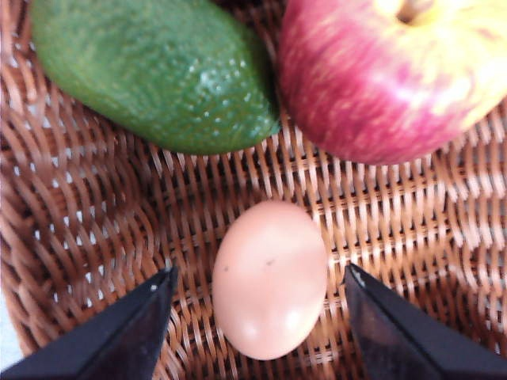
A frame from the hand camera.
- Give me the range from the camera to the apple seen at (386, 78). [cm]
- 8.6cm
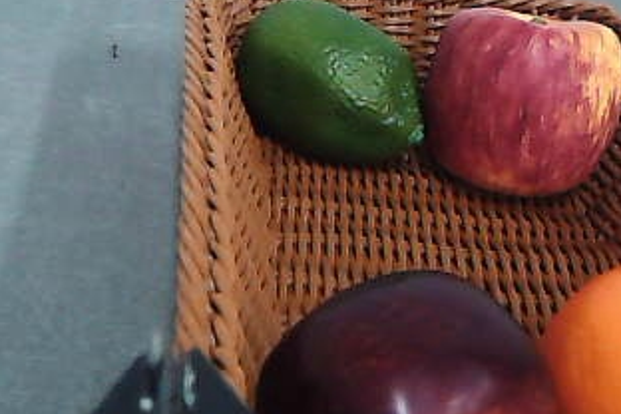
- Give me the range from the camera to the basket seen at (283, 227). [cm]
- 33.3cm
